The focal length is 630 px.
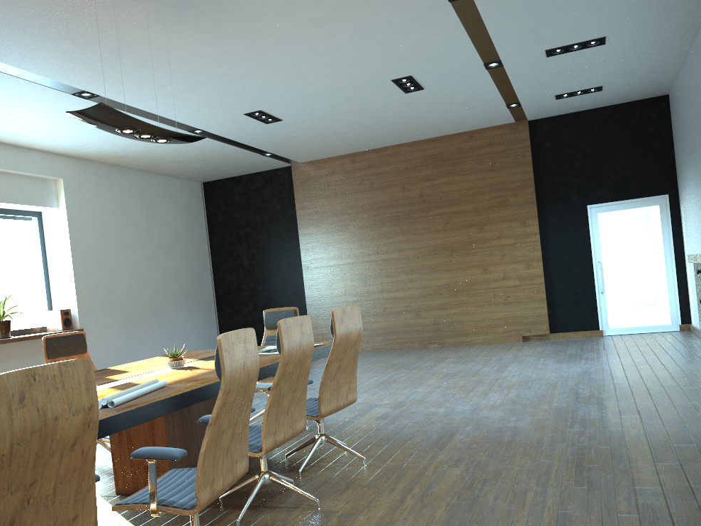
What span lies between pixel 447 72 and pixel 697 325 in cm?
533

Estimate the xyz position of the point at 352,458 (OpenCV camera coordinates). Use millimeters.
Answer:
(16, 1440, 4563)

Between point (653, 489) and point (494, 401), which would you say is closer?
point (653, 489)

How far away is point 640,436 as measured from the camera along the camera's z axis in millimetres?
4359

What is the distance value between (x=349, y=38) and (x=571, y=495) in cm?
476

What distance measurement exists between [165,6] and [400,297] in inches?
282

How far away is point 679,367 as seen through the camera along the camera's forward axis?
22.3 ft

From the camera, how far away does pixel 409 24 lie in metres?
6.19

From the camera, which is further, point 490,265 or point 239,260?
point 239,260

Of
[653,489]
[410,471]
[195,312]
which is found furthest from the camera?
[195,312]

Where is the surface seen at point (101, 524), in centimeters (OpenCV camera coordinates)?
(-150, 157, 370)

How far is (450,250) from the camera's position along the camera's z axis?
11125mm

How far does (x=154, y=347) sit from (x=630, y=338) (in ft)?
26.0

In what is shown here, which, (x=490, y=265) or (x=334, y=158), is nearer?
(x=490, y=265)

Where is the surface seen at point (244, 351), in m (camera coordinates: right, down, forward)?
(-0.49, 0.41, 2.84)

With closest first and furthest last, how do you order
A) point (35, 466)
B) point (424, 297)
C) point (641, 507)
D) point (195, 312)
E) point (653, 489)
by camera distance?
point (35, 466) < point (641, 507) < point (653, 489) < point (424, 297) < point (195, 312)

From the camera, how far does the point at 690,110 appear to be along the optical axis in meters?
8.23

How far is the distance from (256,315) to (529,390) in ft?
23.9

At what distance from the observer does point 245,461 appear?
3.06 meters

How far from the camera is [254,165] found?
11.9 metres

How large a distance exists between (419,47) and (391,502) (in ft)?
16.3

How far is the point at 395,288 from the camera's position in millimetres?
11484

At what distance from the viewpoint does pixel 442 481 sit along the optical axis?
383cm
